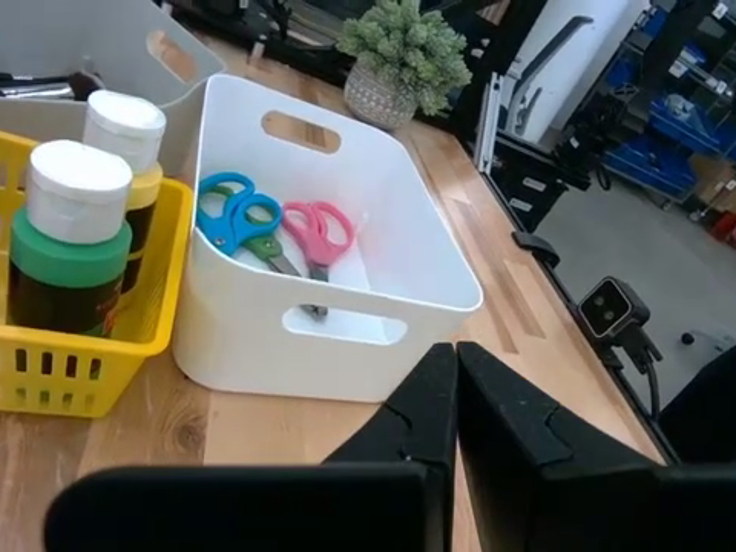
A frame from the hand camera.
[request] What's the depth of the yellow bottle at (129, 138) in this frame? Answer in a sentence.
[reply] The yellow bottle at (129, 138) sits about 19.6 cm away.
[request] Is the spot at pixel (316, 451) or the spot at pixel (540, 262) the nearer one? Answer in a sentence.
[reply] It's the spot at pixel (316, 451).
[request] What distance separates the yellow slotted basket at (60, 376) from the camera? Tell me briefly.
[reply] About 18.0 cm from the camera.
[request] Measure how far the yellow bottle at (129, 138) and the white plastic bin at (229, 345) are from each other. Tell me briefly.
[reply] Roughly 9.0 cm in a straight line.
